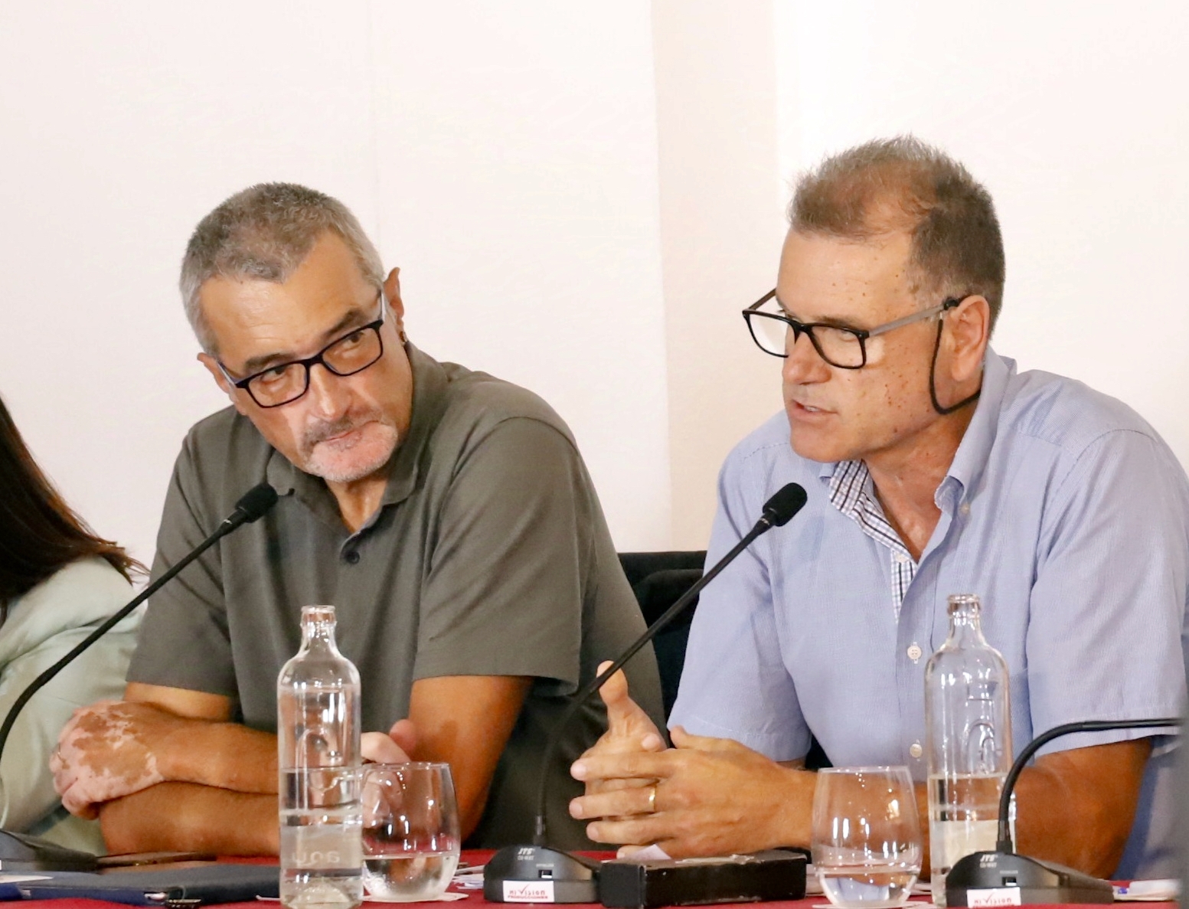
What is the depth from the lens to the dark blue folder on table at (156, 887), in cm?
360.4
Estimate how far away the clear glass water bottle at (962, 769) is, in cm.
363.3
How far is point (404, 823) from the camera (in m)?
3.560
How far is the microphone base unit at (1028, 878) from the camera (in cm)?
343.9
